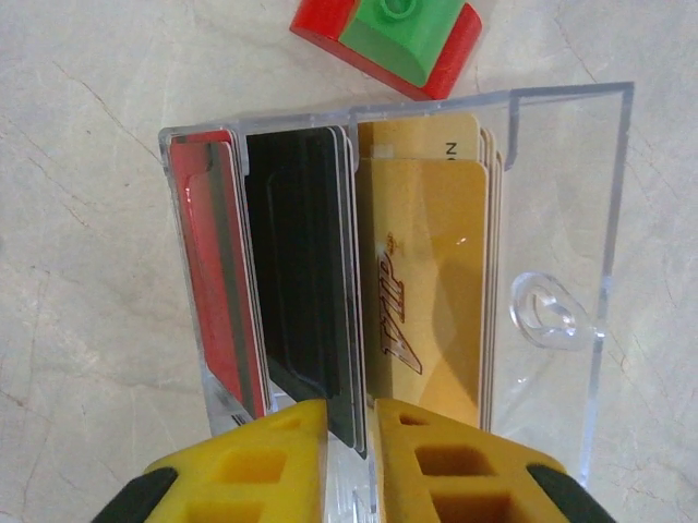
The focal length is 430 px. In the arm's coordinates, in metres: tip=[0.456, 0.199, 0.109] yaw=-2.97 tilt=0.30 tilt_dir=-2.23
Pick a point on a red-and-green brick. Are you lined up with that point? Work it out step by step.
Red-and-green brick: pixel (398, 33)
Where the gripper would land: (334, 382)
Error right in the picture: about 0.024 m
Error up in the picture: about 0.087 m
Picture right, in the arm's axes = (cos(yaw), sin(yaw)) = (cos(-2.97), sin(-2.97)) = (-0.985, -0.171)
Picture up, in the arm's axes = (-sin(yaw), cos(yaw)) = (0.171, -0.985)
Move = error right * picture right + error up * picture up = 0.024 * (-0.985, -0.171) + 0.087 * (0.171, -0.985) = (-0.009, -0.090) m
New position = tip + move = (0.456, 0.199) + (-0.009, -0.090) = (0.447, 0.109) m
Length of the move = sqrt((-0.009)^2 + (-0.090)^2) = 0.090 m
Lined up (within 0.02 m)? 0.090 >= 0.02, so no
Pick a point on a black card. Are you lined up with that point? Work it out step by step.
Black card: pixel (307, 263)
Where the gripper would land: (334, 382)
Error right in the picture: about -0.005 m
Error up in the picture: about 0.029 m
Picture right, in the arm's axes = (cos(yaw), sin(yaw)) = (cos(-2.97), sin(-2.97)) = (-0.985, -0.171)
Picture up, in the arm's axes = (-sin(yaw), cos(yaw)) = (0.171, -0.985)
Move = error right * picture right + error up * picture up = -0.005 * (-0.985, -0.171) + 0.029 * (0.171, -0.985) = (0.010, -0.028) m
New position = tip + move = (0.456, 0.199) + (0.010, -0.028) = (0.466, 0.171) m
Length of the move = sqrt(0.010^2 + (-0.028)^2) = 0.030 m
Lined up (within 0.02 m)? 0.030 >= 0.02, so no
